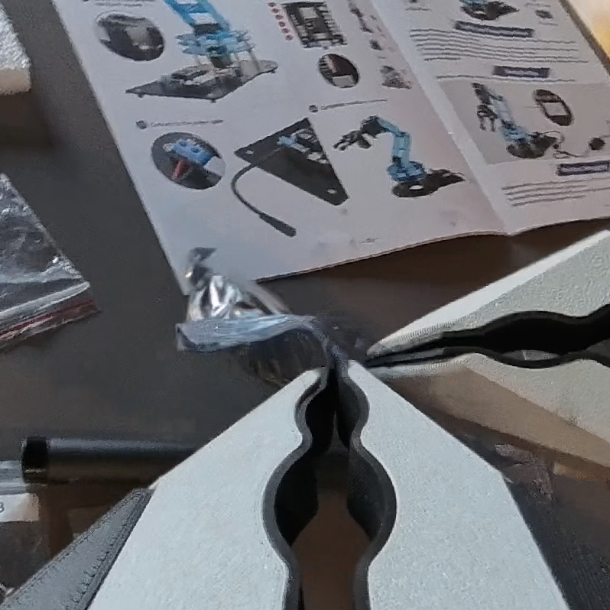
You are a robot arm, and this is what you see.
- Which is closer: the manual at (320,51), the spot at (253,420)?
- The spot at (253,420).
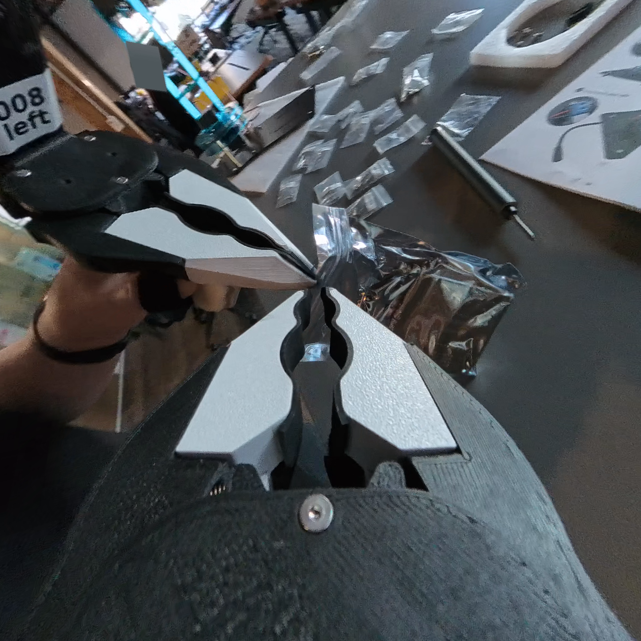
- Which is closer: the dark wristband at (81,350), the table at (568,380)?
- The table.
